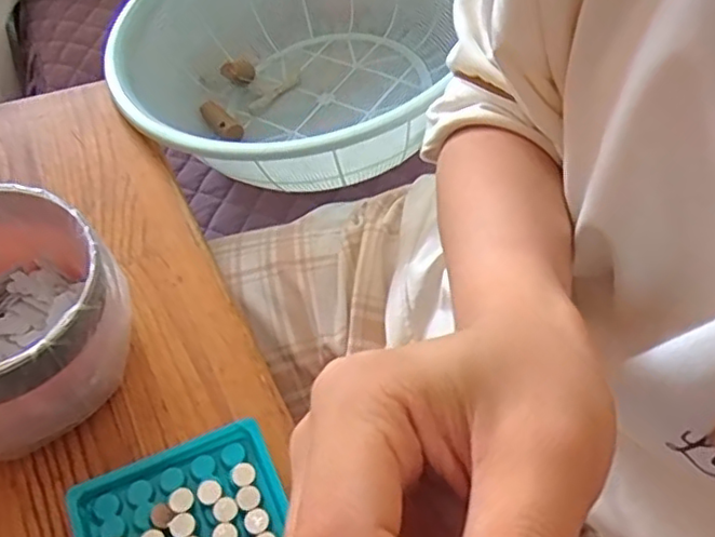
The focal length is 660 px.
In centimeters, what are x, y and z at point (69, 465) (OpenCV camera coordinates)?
(-14.8, 10.0, 34.4)

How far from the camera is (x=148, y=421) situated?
0.36m

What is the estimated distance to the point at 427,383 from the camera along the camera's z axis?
0.459 ft

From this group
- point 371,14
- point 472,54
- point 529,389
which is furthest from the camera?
point 371,14

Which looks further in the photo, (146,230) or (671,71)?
(146,230)

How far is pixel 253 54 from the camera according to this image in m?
0.65

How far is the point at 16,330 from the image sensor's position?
363mm

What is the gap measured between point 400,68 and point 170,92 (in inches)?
8.52

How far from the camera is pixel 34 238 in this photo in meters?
0.37

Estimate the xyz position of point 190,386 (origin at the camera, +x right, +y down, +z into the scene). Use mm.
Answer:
(-94, 66, 377)

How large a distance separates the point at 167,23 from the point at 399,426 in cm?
55.1

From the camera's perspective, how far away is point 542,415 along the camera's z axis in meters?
0.14

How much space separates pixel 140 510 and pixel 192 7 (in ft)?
1.50

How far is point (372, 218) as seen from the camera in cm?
45.9

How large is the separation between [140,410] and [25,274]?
10.6 cm

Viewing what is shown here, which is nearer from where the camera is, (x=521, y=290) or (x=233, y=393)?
(x=521, y=290)

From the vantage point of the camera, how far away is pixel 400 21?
2.088 ft

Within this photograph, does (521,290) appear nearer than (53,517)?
Yes

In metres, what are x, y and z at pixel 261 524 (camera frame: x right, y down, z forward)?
(-0.045, 0.118, 0.317)

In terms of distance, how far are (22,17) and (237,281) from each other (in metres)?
0.53

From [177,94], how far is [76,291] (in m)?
0.29

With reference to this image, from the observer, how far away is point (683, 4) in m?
0.20

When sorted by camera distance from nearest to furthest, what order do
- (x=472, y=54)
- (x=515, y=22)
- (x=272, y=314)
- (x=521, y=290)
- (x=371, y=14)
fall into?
(x=521, y=290), (x=515, y=22), (x=472, y=54), (x=272, y=314), (x=371, y=14)
